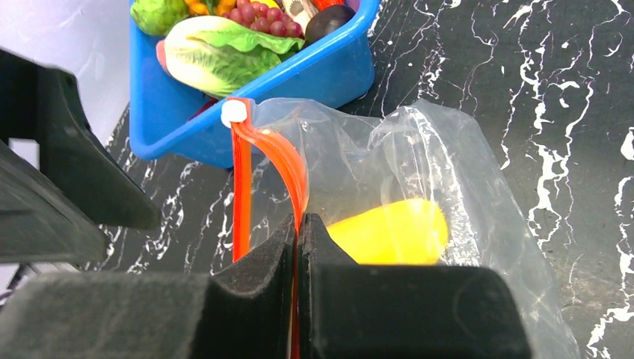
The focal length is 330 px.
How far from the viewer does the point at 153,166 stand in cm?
53.8

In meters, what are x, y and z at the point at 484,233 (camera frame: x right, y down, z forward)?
(0.156, 0.048, 0.301)

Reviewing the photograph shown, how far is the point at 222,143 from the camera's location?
387mm

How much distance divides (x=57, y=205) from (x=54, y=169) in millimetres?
85

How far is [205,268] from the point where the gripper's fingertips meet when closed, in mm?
319

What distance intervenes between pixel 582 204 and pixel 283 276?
0.298 meters

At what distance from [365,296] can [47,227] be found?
165 mm

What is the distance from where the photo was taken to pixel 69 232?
14.4 centimetres

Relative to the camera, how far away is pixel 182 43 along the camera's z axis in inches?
14.70

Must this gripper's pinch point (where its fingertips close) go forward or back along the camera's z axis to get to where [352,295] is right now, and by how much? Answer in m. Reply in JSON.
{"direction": "back", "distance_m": 0.113}

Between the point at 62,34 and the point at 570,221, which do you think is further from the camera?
the point at 62,34

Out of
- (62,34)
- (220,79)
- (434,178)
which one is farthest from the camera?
(62,34)

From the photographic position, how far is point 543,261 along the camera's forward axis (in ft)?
0.898

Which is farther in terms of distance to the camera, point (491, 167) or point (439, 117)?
point (439, 117)

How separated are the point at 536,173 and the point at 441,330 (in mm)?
331

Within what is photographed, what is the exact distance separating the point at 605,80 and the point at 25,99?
0.462 m

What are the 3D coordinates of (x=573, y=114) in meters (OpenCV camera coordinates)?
(0.241, -0.064, 0.303)

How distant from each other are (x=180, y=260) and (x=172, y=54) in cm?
26.8

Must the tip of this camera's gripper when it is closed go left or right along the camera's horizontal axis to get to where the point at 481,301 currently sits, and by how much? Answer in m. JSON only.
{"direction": "right", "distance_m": 0.025}

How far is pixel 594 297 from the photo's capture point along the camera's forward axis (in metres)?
0.253

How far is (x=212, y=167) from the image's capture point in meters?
0.479

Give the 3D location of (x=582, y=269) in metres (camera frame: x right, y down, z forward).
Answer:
(0.216, 0.071, 0.261)

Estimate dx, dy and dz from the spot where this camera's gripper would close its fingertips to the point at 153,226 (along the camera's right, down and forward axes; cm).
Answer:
(-10.2, 1.3, 6.8)

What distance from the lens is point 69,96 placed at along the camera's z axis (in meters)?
0.210

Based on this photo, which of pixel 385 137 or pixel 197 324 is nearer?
pixel 197 324

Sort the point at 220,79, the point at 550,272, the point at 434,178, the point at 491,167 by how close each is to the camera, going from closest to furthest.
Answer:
1. the point at 550,272
2. the point at 491,167
3. the point at 434,178
4. the point at 220,79

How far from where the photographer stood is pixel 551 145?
0.302 meters
